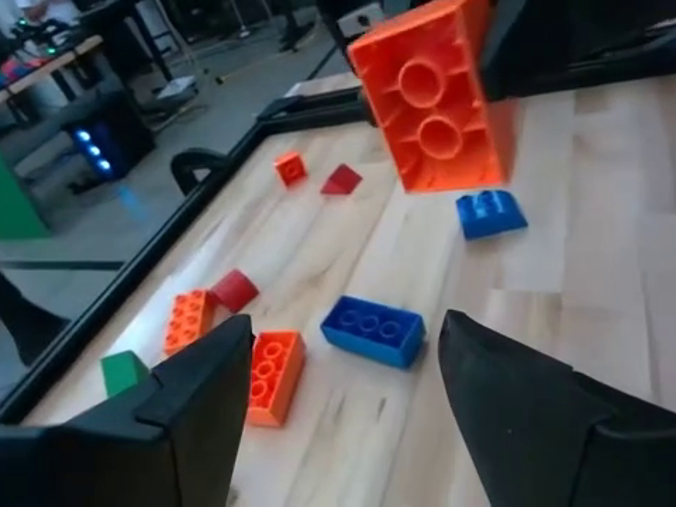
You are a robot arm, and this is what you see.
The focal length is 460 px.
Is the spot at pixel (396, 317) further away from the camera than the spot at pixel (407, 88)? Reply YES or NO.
YES.
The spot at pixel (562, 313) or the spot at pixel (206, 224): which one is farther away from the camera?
spot at pixel (206, 224)
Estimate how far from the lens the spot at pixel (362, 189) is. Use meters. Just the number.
0.487
